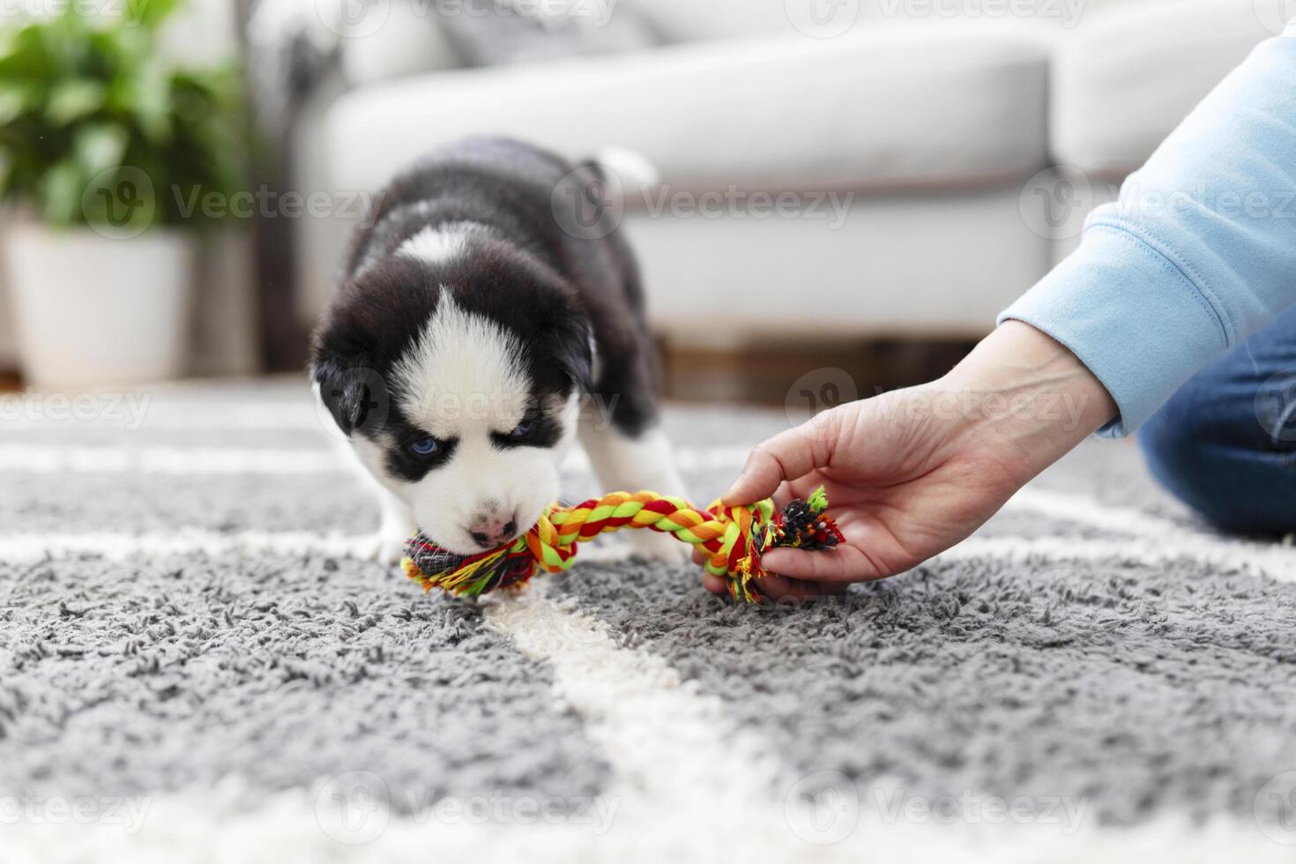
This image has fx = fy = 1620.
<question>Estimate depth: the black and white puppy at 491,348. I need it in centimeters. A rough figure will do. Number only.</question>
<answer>81</answer>
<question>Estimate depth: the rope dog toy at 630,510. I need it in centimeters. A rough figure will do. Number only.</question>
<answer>78</answer>
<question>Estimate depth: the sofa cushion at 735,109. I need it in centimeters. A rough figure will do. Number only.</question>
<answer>143</answer>
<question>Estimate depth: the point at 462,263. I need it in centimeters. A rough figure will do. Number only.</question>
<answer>84</answer>
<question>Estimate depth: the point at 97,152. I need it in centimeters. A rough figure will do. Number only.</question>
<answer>174</answer>
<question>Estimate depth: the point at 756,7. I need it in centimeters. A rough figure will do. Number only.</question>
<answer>190</answer>
